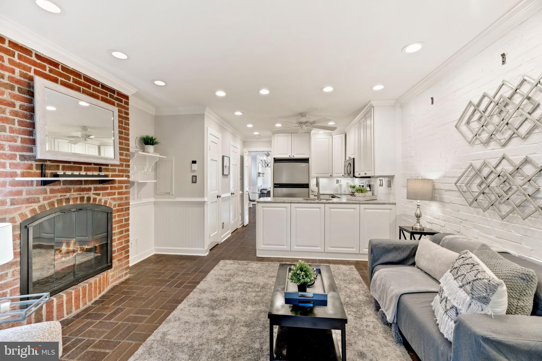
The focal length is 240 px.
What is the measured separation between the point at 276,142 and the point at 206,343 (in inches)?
174

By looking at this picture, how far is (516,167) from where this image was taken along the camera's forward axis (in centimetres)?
177

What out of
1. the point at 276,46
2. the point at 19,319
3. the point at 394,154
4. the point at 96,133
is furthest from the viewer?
the point at 394,154

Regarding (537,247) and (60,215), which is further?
(60,215)

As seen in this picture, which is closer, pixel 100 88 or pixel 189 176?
pixel 100 88

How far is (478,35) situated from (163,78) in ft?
10.5

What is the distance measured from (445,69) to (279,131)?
3475 mm

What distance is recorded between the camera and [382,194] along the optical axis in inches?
173

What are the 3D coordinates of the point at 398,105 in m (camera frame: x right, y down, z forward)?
(2.00, -1.18, 3.77)

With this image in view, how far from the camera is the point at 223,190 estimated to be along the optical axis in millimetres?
5203

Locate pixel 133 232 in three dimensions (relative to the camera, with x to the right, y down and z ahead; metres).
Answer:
(-2.11, 0.80, 3.71)

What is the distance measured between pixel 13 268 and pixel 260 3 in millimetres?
2760

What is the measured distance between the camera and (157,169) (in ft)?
13.9

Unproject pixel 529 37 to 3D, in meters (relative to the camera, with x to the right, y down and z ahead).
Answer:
(1.84, -1.02, 1.72)

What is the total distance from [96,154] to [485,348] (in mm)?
3424

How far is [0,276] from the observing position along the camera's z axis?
1817 mm

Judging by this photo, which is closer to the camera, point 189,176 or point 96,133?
point 96,133

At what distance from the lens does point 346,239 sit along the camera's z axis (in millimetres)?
3875

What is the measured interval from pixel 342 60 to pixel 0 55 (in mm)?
2899

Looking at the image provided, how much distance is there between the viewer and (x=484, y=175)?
82.5 inches

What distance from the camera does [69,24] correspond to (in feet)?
6.26

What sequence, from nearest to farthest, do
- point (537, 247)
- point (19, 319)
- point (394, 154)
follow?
1. point (19, 319)
2. point (537, 247)
3. point (394, 154)

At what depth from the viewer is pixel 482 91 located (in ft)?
7.02
